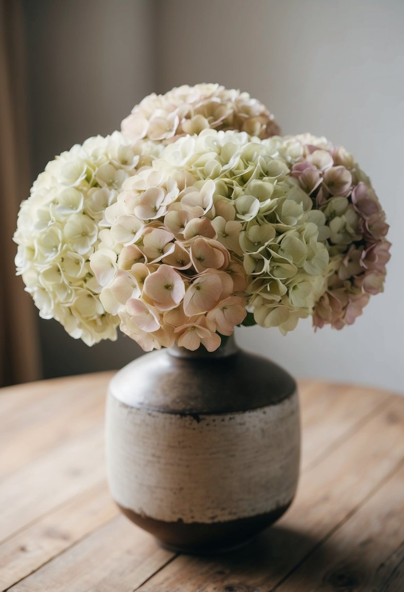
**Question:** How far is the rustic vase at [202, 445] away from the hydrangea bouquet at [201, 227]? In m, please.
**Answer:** approximately 0.200m

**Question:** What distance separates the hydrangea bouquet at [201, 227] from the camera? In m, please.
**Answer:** approximately 0.715m

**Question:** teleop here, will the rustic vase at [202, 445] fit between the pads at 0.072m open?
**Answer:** no

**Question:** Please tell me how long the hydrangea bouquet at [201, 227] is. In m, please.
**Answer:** approximately 0.292m

